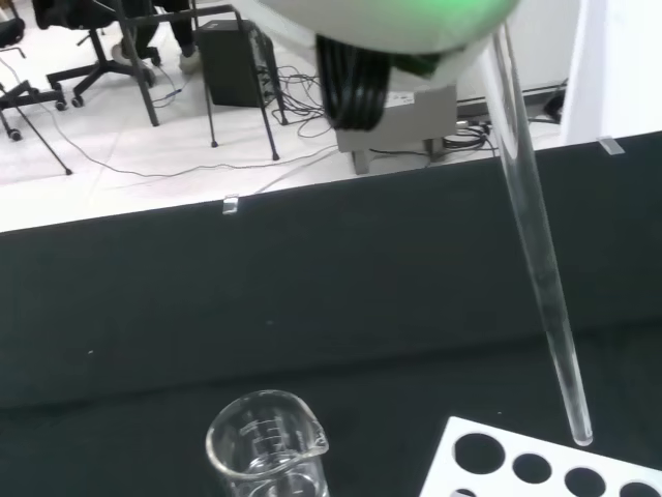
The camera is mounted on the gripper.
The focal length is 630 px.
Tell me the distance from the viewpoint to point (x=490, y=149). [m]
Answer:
2.403 m.
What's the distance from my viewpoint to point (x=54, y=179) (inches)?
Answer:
105.1 in.
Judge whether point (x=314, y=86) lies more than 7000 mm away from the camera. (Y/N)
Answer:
N.
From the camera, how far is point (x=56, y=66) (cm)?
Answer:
369.3 cm.
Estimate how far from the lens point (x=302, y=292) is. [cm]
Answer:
66.7 cm.
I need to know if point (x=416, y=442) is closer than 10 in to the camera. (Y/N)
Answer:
N.
